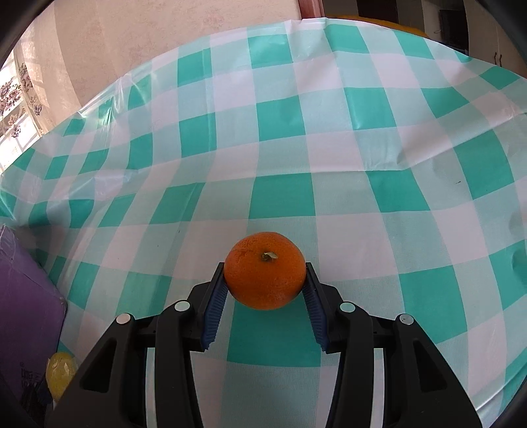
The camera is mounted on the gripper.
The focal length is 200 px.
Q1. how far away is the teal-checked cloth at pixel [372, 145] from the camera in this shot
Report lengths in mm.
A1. 193 millimeters.

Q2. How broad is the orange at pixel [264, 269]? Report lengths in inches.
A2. 1.7 inches.

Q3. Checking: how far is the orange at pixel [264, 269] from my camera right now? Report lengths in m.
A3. 0.097 meters.

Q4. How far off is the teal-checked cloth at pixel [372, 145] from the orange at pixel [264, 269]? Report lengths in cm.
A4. 18.7 centimeters.

